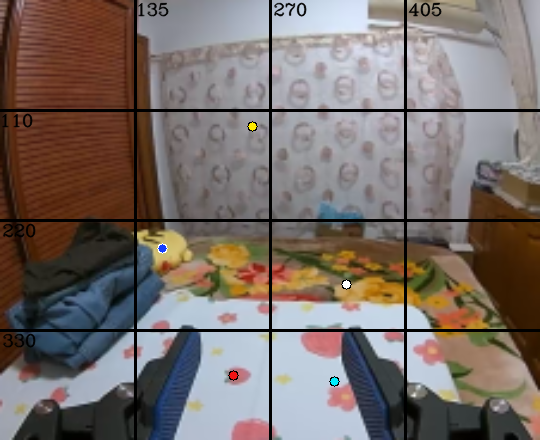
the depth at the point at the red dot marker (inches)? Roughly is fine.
13
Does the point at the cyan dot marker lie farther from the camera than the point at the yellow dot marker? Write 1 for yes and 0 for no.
0
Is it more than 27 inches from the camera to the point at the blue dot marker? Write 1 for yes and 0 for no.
1
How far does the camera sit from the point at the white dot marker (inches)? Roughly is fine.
42
